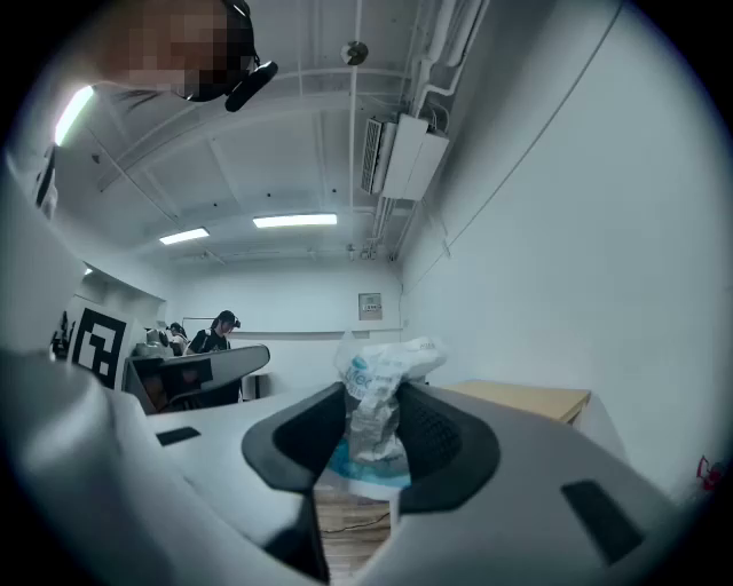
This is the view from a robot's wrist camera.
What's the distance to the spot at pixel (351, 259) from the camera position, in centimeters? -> 366.8
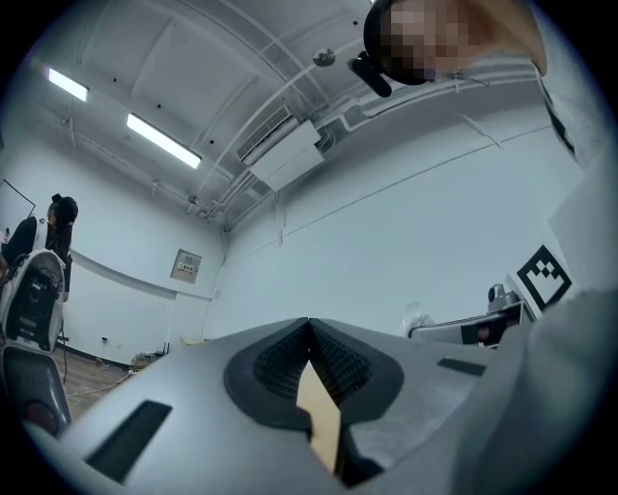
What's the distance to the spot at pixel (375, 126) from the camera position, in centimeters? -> 166.9
